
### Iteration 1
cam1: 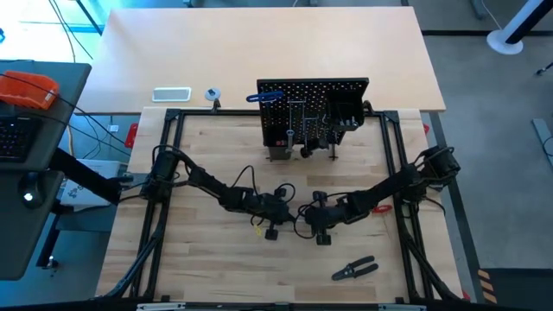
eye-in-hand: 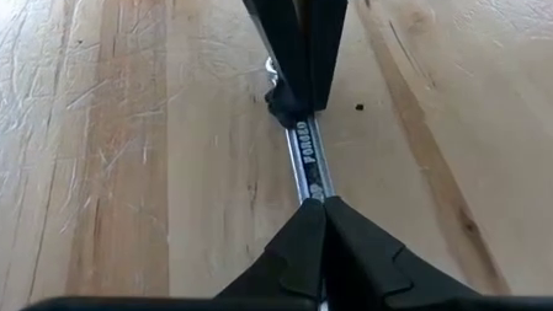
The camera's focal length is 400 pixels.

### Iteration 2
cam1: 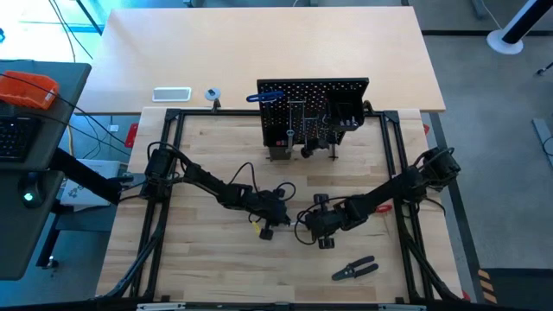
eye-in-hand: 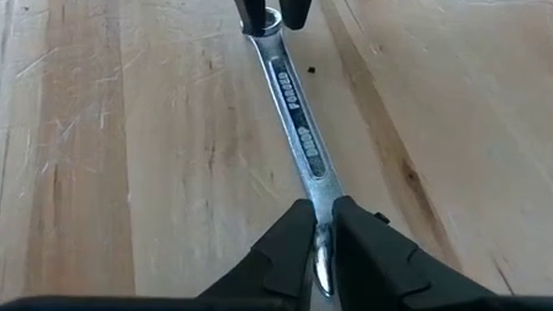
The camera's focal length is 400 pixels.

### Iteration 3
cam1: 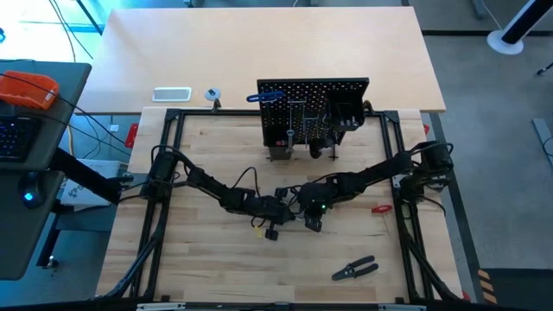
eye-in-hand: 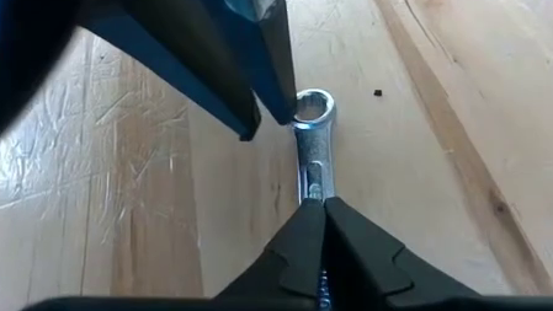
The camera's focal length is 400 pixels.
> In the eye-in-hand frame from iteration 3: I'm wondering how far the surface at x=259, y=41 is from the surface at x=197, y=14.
Best guess: 17 millimeters.
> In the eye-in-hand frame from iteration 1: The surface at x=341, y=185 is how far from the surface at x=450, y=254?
Approximately 30 millimeters.
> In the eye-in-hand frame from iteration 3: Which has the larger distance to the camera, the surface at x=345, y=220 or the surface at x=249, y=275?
My answer is the surface at x=345, y=220.
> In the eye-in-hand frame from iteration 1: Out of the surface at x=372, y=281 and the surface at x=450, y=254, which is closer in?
The surface at x=372, y=281.
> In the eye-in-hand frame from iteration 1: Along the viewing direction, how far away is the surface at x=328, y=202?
It's about 99 millimeters away.
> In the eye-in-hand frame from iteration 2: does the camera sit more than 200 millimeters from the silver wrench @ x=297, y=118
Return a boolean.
false
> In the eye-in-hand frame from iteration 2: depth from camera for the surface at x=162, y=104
Somewhere near 135 millimeters.
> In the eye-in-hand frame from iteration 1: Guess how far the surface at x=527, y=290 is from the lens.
Looks like 85 millimeters.
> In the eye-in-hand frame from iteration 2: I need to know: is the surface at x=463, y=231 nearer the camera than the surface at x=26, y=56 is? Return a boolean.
true
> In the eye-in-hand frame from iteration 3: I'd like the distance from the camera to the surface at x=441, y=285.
It's roughly 61 millimeters from the lens.
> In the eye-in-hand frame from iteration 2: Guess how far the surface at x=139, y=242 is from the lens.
Estimated at 112 millimeters.
